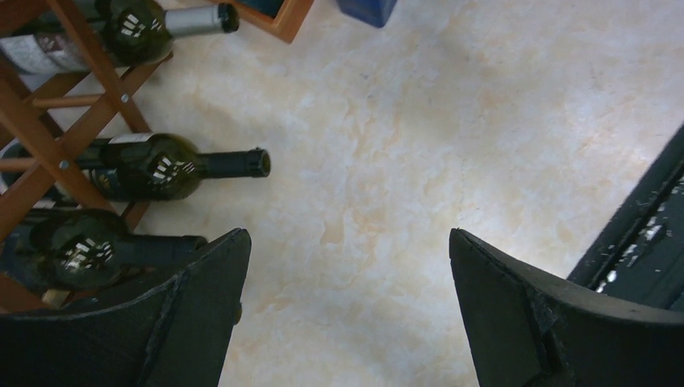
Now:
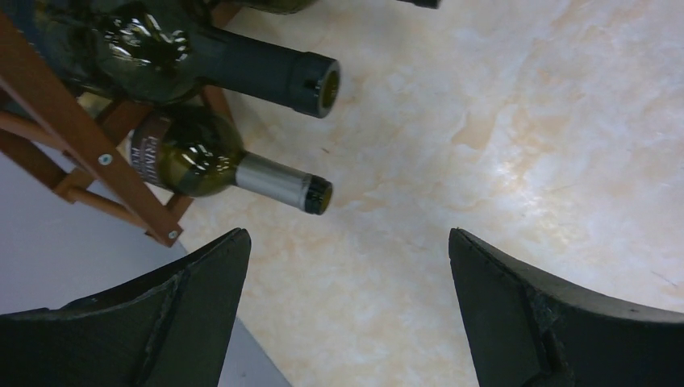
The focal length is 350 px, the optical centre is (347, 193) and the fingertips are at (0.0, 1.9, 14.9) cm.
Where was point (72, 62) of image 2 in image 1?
[40, 280]
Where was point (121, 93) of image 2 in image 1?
[74, 289]
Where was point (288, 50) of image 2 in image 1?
[172, 238]
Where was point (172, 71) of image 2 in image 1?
[104, 267]
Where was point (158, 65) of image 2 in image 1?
[97, 265]
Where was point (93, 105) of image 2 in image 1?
[55, 296]
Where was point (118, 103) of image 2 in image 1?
[74, 293]
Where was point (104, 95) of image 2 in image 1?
[63, 290]
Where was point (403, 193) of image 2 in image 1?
[302, 288]
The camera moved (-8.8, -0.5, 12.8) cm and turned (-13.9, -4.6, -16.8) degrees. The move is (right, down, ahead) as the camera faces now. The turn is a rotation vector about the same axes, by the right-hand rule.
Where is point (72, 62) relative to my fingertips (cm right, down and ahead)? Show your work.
Same point in image 1: (40, 280)
Lens distortion: small
Without the rotation = (40, 280) rotated by (13.9, 4.6, 16.8) degrees = (87, 110)
Shift in y = 110 - 62 = 48 px
Pixels from centre = 110 - 193 = -83 px
Depth = (focal length * move down - pixels from centre * move ahead) / shift = (350 * (-0.5) - (-83) * 12.8) / 48 = (-175 - (-1062.4)) / 48 = 887.4 / 48 = 18.5 cm
Right of the camera ≈ -14.8 cm
Down from the camera ≈ -7.0 cm
From the fingertips = (right, down, depth) - fingertips = (-14.8, -7.0, 18.5) - (0.0, 1.9, 14.9) = (-14.8, -8.9, 3.6) cm
Would the fingertips close on that exact spot? no
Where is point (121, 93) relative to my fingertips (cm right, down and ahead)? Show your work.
Same point in image 1: (74, 289)
Lens distortion: small
Without the rotation = (74, 289) rotated by (13.9, 4.6, 16.8) degrees = (116, 127)
Shift in y = 127 - 93 = 34 px
Pixels from centre = 127 - 193 = -66 px
Depth = (focal length * move down - pixels from centre * move ahead) / shift = (350 * (-0.5) - (-66) * 12.8) / 34 = (-175 - (-844.8)) / 34 = 669.8 / 34 = 19.7 cm
Right of the camera ≈ -12.9 cm
Down from the camera ≈ -5.7 cm
From the fingertips = (right, down, depth) - fingertips = (-12.9, -5.7, 19.7) - (0.0, 1.9, 14.9) = (-12.9, -7.6, 4.8) cm
Would the fingertips close on that exact spot? no
